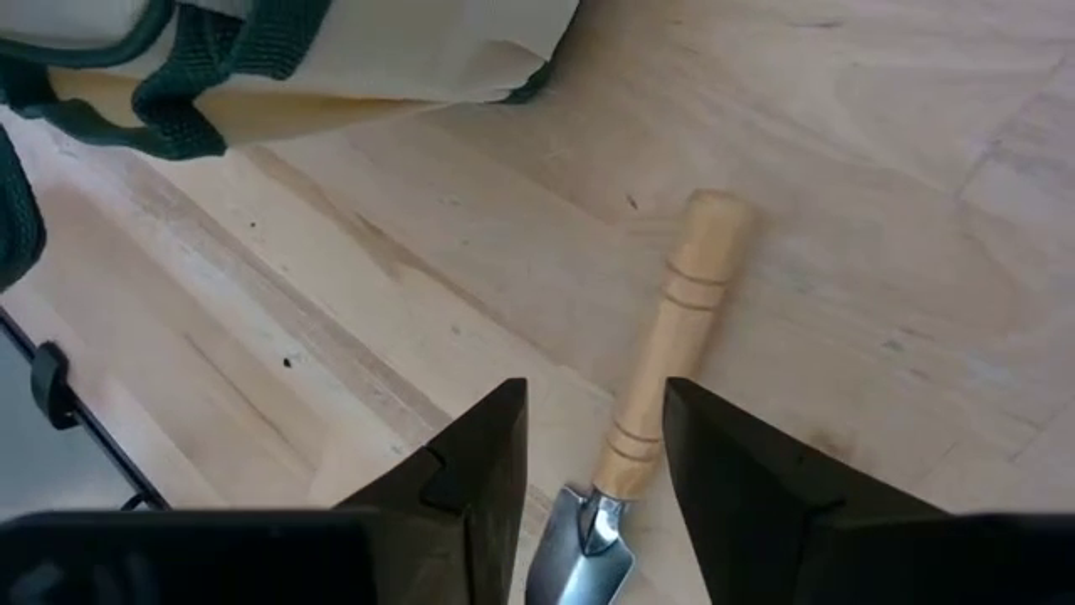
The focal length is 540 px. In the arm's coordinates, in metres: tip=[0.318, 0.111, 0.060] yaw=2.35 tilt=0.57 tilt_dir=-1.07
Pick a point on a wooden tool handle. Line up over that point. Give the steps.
Wooden tool handle: at (702, 261)
Spot straight below the gripper: (661, 349)
Error right in the picture ≈ 0.010 m
Error up in the picture ≈ 0.024 m
Picture right, in the arm's axes = (cos(yaw), sin(yaw)) = (cos(2.35), sin(2.35)) = (-0.703, 0.711)
Picture up, in the arm's axes = (-sin(yaw), cos(yaw)) = (-0.711, -0.703)
Move = error right × picture right + error up × picture up = 0.010 × (-0.703, 0.711) + 0.024 × (-0.711, -0.703) = (-0.024, -0.010) m
Goal = tip + move = (0.318, 0.111) + (-0.024, -0.010) = (0.294, 0.101) m
Length of the move = √((-0.024)² + (-0.010)²) = 0.026 m
Lined up already (within 0.02 m)? 0.026 ≥ 0.02, so no
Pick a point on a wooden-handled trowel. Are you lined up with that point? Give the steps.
Wooden-handled trowel: at (583, 560)
Spot straight below the gripper: (661, 349)
Error right in the picture ≈ -0.026 m
Error up in the picture ≈ -0.079 m
Picture right, in the arm's axes = (cos(yaw), sin(yaw)) = (cos(2.35), sin(2.35)) = (-0.703, 0.711)
Picture up, in the arm's axes = (-sin(yaw), cos(yaw)) = (-0.711, -0.703)
Move = error right × picture right + error up × picture up = -0.026 × (-0.703, 0.711) + (-0.079) × (-0.711, -0.703) = (0.074, 0.037) m
Goal = tip + move = (0.318, 0.111) + (0.074, 0.037) = (0.392, 0.148) m
Length of the move = √(0.074² + 0.037²) = 0.083 m
Lined up (within 0.02 m)? 0.083 ≥ 0.02, so no
